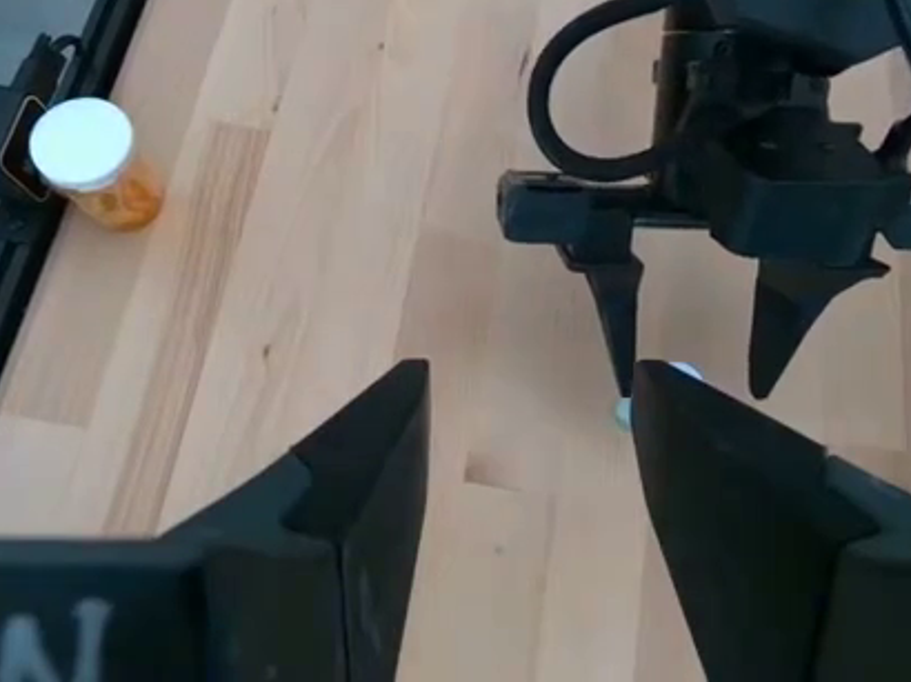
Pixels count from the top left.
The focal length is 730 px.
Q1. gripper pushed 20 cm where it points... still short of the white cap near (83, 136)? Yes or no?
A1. yes

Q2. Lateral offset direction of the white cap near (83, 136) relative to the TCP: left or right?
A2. left

